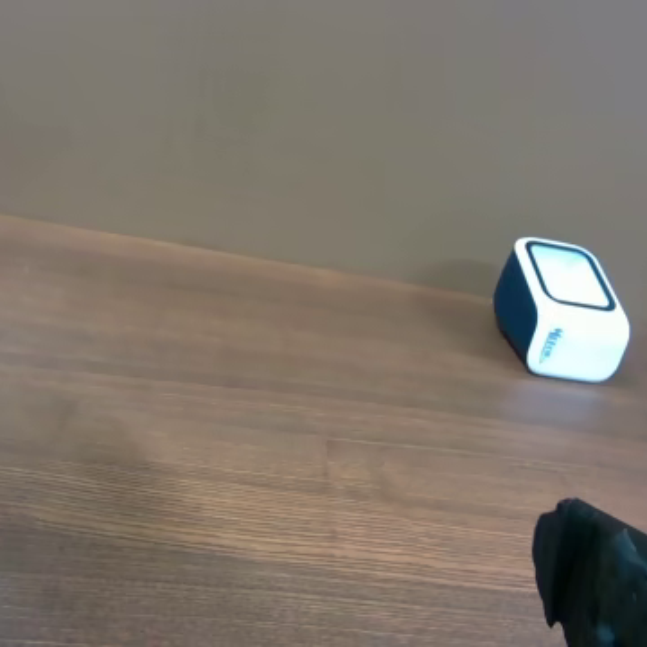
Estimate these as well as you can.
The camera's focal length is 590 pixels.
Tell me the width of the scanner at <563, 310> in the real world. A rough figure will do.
12 cm, roughly.
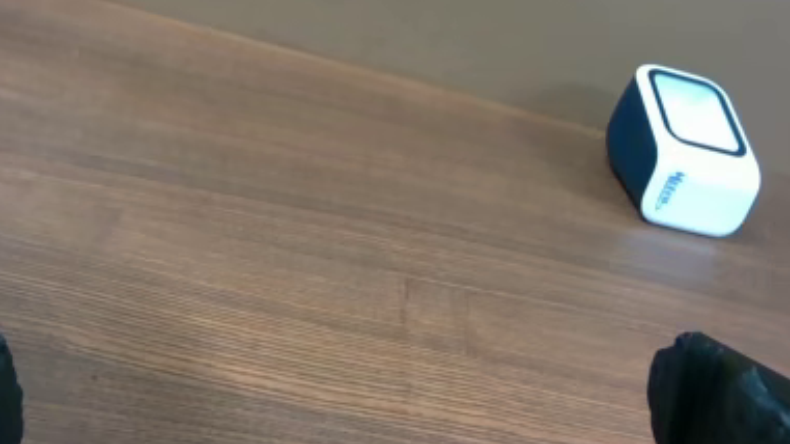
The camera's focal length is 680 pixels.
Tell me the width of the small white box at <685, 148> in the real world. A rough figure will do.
12 cm, roughly.
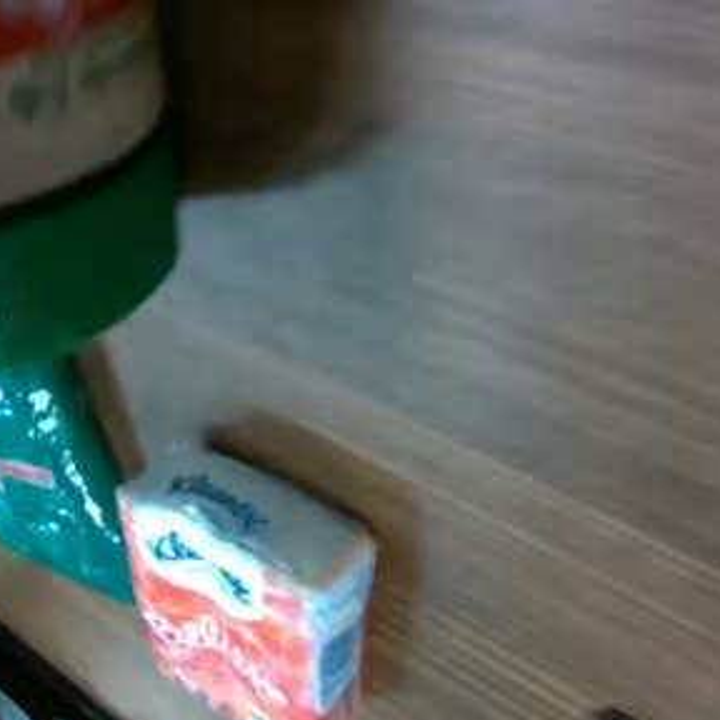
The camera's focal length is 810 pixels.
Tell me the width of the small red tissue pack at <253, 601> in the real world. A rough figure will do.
6 cm, roughly.
